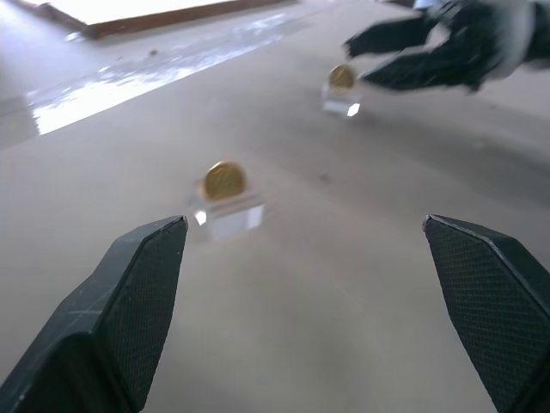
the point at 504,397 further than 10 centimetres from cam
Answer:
No
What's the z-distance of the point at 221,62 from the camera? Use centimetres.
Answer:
Its depth is about 36.1 centimetres.
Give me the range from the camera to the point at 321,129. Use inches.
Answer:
11.3 inches.
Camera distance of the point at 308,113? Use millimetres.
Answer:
305 millimetres or so.
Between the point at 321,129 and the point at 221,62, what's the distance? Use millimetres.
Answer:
Roughly 151 millimetres.
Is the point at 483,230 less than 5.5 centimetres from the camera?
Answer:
No
